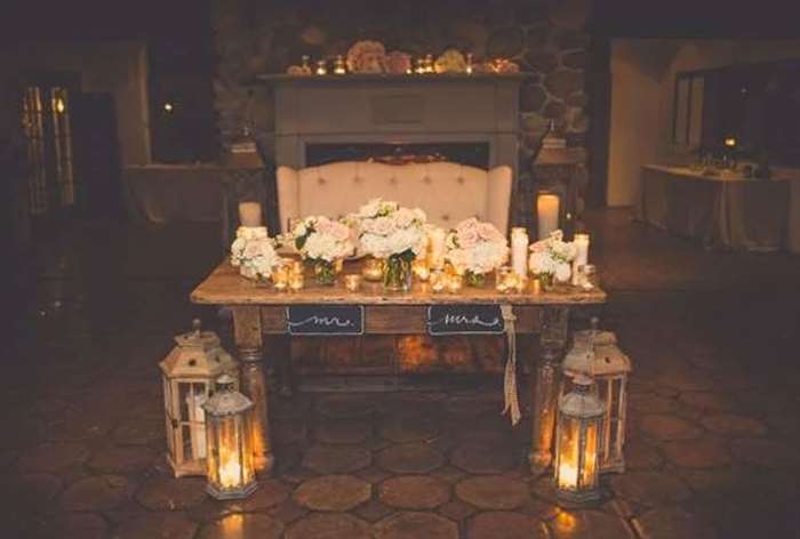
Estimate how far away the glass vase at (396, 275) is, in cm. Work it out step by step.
Endpoints: (397, 254), (397, 291)
Real size: about 15.9 cm
Size in pixels = 291 - 254 = 37 px
Focal length: about 860 px
Distance from the camera = focal length * real size / size in pixels = 860 * 15.9 / 37 = 369.6 cm
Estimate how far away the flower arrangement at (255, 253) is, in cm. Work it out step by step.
Endpoints: (255, 226), (255, 280)
Real size: about 23.0 cm
Size in pixels = 280 - 226 = 54 px
Distance from the camera = focal length * real size / size in pixels = 860 * 23.0 / 54 = 366.3 cm
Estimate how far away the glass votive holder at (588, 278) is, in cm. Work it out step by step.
Endpoints: (588, 263), (588, 290)
Real size: about 11.5 cm
Size in pixels = 290 - 263 = 27 px
Distance from the camera = focal length * real size / size in pixels = 860 * 11.5 / 27 = 366.3 cm
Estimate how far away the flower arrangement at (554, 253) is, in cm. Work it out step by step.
Endpoints: (557, 229), (557, 283)
Real size: about 22.7 cm
Size in pixels = 283 - 229 = 54 px
Distance from the camera = focal length * real size / size in pixels = 860 * 22.7 / 54 = 361.5 cm
